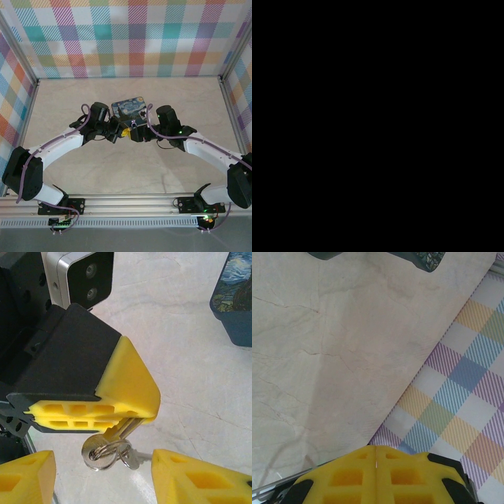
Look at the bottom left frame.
- How far laterally do the gripper fingers have to travel to be aligned with the key seen at (104, 451)? Give it in cm. Return JSON. Use signs: + is right.
- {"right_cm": 0.1}
- What's the z-distance of the key seen at (104, 451) from the camera? Give it in cm. Return JSON.
- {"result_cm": 9.6}
